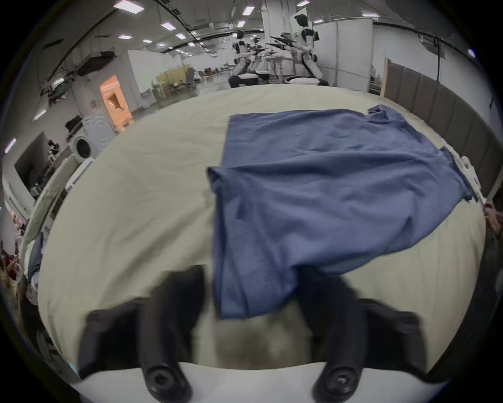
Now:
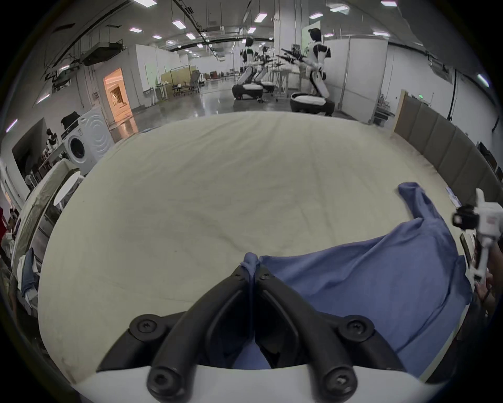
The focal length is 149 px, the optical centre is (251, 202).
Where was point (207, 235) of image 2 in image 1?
[214, 133]
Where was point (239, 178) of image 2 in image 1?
[238, 111]
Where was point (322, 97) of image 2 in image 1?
[316, 77]
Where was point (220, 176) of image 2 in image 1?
[224, 112]
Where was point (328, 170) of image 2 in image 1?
[310, 104]
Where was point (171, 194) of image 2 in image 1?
[185, 127]
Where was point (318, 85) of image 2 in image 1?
[310, 67]
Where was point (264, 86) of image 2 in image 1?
[259, 75]
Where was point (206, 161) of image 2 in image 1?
[212, 110]
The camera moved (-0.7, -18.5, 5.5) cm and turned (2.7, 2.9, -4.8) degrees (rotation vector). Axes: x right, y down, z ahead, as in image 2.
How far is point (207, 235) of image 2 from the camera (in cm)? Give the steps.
Same point in image 1: (214, 133)
Lens distortion: too large to triangulate
Depth by eye: about 22.4 cm
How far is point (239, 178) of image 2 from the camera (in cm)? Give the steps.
Same point in image 1: (238, 111)
Lens distortion: too large to triangulate
Depth by eye: about 31.4 cm
